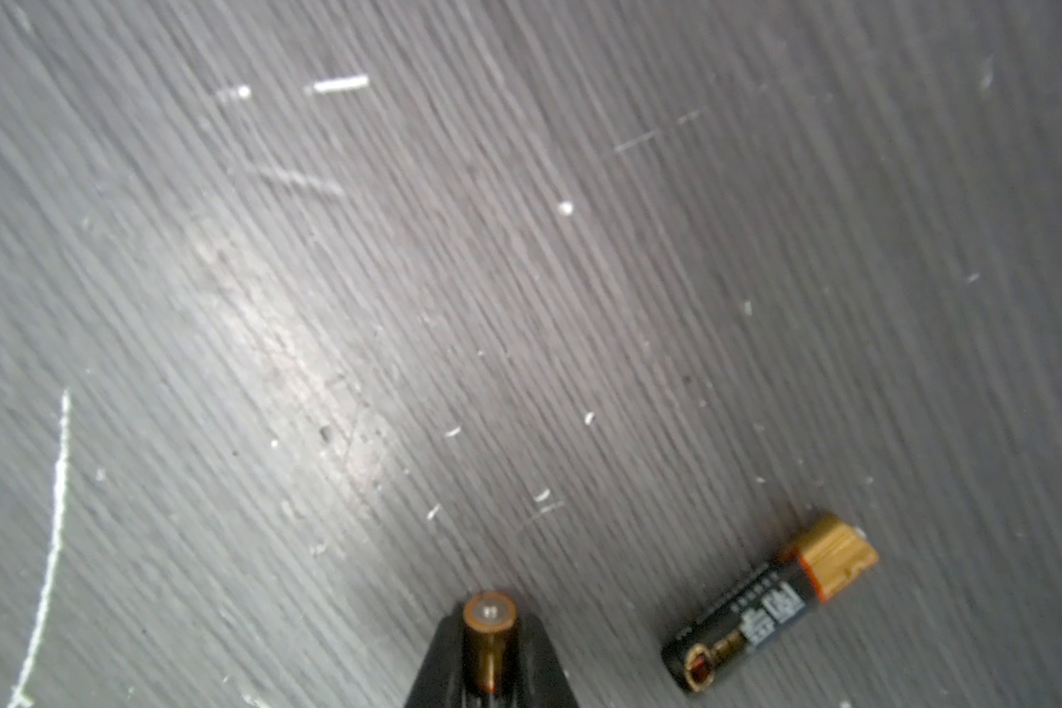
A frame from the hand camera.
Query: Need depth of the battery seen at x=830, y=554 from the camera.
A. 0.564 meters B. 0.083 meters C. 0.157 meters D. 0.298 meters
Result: B
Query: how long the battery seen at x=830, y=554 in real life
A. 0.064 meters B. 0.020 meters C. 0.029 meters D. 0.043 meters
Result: D
